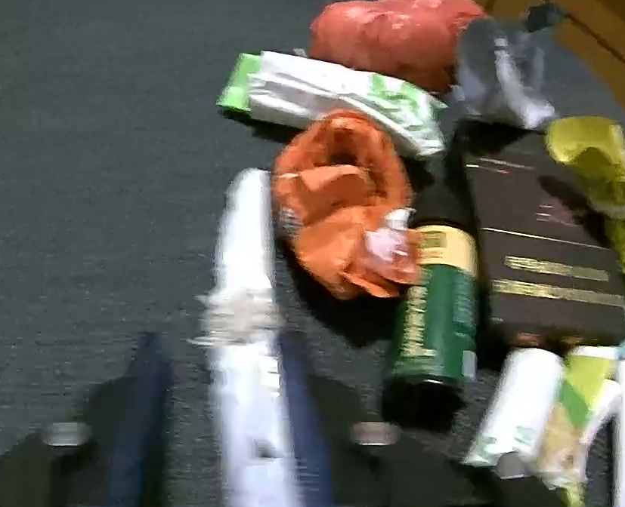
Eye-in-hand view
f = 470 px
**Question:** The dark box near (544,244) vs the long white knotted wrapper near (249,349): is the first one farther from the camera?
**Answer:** yes

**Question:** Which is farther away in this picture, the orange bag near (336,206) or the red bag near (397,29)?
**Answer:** red bag

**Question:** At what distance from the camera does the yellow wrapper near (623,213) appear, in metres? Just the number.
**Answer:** 0.129

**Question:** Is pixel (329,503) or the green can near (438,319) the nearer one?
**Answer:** pixel (329,503)

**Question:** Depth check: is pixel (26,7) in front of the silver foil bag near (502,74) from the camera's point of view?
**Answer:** no

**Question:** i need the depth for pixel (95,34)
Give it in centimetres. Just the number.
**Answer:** 22.4

